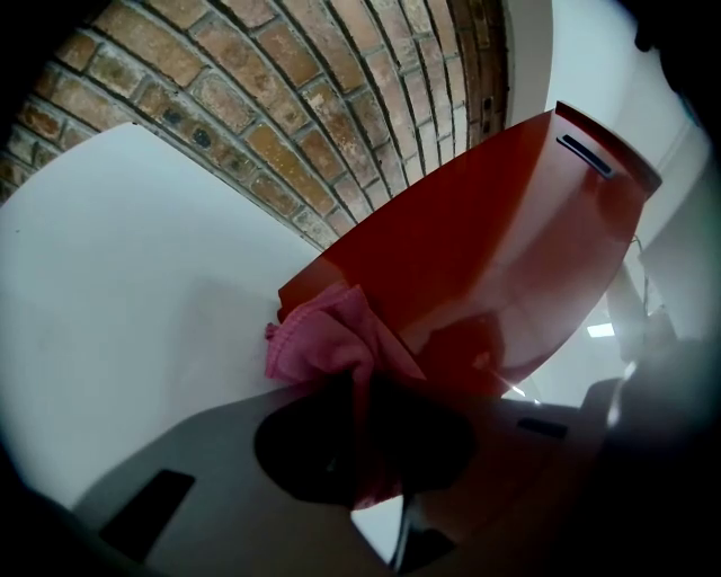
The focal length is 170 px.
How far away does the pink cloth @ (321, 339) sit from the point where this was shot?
Somewhere near 105 millimetres.
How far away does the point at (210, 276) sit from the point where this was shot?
Somewhere near 133 millimetres.
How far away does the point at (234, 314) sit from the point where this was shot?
Somewhere near 138 millimetres.
